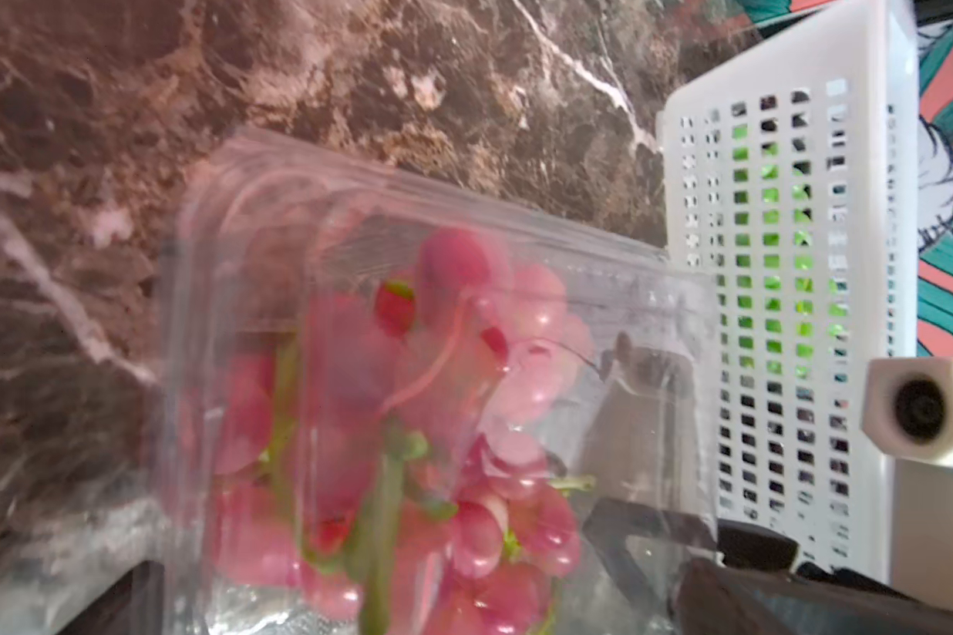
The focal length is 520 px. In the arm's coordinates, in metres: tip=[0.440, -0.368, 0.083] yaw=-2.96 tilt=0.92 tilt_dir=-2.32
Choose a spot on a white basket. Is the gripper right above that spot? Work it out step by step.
White basket: at (789, 131)
Spot straight below the gripper: (256, 503)
Error right in the picture ≈ 0.231 m
Error up in the picture ≈ 0.126 m
Picture right, in the arm's axes = (cos(yaw), sin(yaw)) = (cos(-2.96), sin(-2.96)) = (-0.984, -0.181)
Picture up, in the arm's axes = (-sin(yaw), cos(yaw)) = (0.181, -0.984)
Move = error right × picture right + error up × picture up = 0.231 × (-0.984, -0.181) + 0.126 × (0.181, -0.984) = (-0.204, -0.166) m
New position = tip + move = (0.440, -0.368) + (-0.204, -0.166) = (0.236, -0.534) m
Distance to move = √((-0.204)² + (-0.166)²) = 0.263 m
Lined up (within 0.02 m)? 0.263 ≥ 0.02, so no
